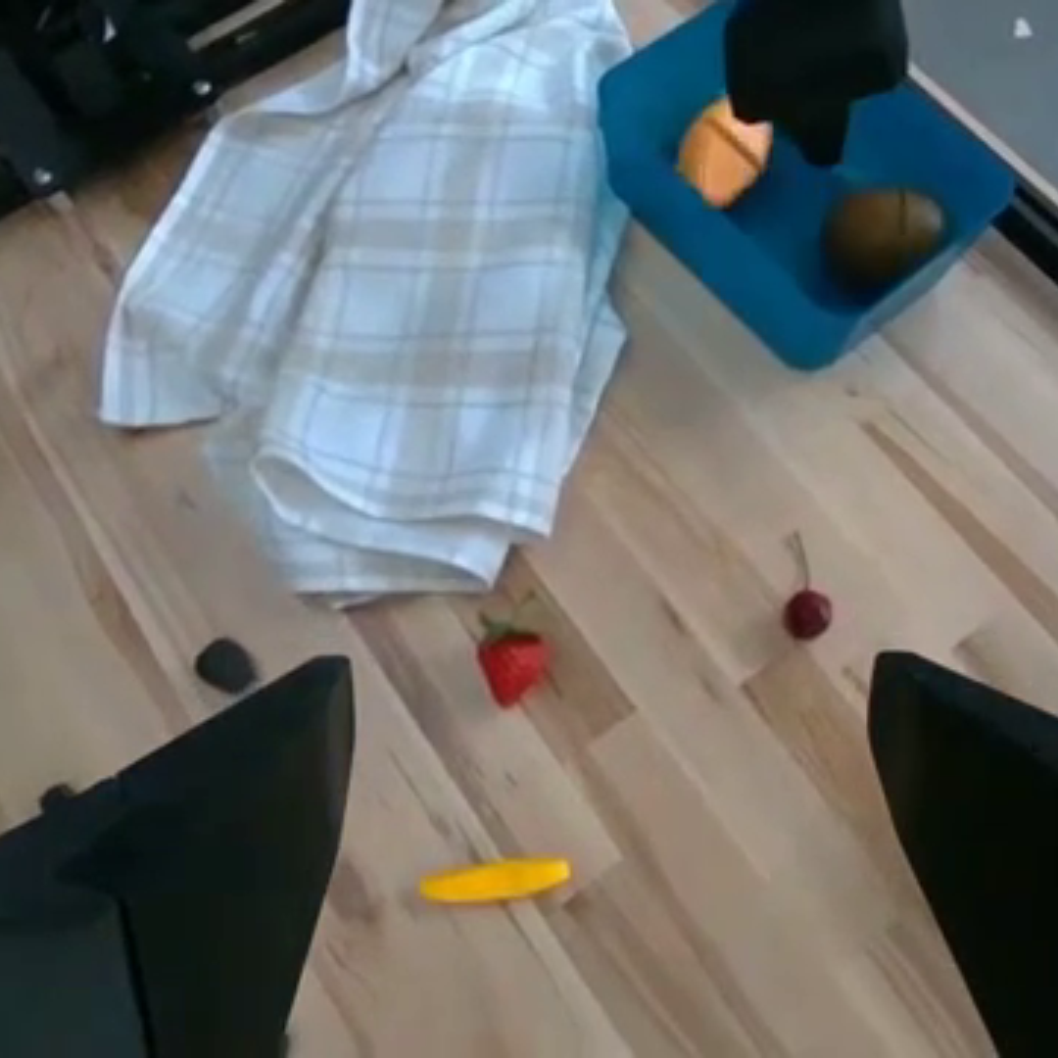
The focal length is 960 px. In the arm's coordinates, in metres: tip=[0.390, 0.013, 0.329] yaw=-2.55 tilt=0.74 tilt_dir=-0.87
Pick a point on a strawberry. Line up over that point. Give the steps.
Strawberry: pixel (512, 668)
Going straight down, the gripper lands at: (633, 849)
Gap right in the image ≈ -0.050 m
Gap up in the image ≈ 0.076 m
Image right, in the arm's axes = (cos(yaw), sin(yaw)) = (cos(-2.55), sin(-2.55)) = (-0.830, -0.558)
Image up, in the arm's axes = (-sin(yaw), cos(yaw)) = (0.558, -0.830)
Move = gap right · image right + gap up · image up = -0.050 · (-0.830, -0.558) + 0.076 · (0.558, -0.830) = (0.084, -0.035) m
New position = tip + move = (0.390, 0.013) + (0.084, -0.035) = (0.474, -0.022) m
Distance to move = √(0.084² + (-0.035)²) = 0.091 m
Lined up before the move (within 0.02 m)? 0.091 ≥ 0.02, so no
